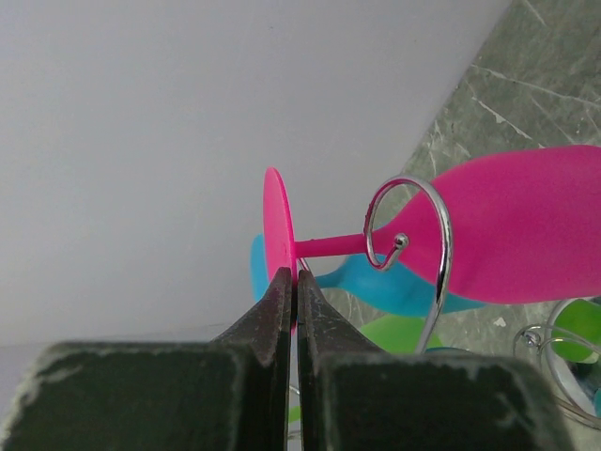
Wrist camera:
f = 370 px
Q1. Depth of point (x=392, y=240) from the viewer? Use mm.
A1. 169 mm

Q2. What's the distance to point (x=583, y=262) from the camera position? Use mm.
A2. 161 mm

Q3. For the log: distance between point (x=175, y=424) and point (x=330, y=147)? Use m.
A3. 0.512 m

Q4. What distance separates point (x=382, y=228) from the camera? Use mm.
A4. 174 mm

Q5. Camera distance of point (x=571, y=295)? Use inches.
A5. 6.9 in

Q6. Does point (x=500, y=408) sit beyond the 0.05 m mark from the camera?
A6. No

